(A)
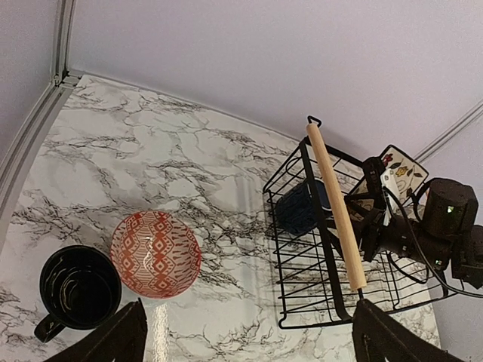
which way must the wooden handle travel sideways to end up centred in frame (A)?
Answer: Left
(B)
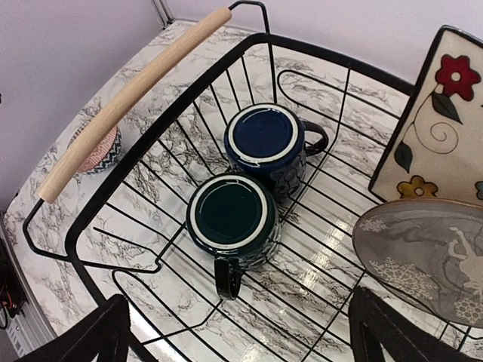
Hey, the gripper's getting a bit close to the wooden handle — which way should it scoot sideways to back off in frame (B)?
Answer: Right
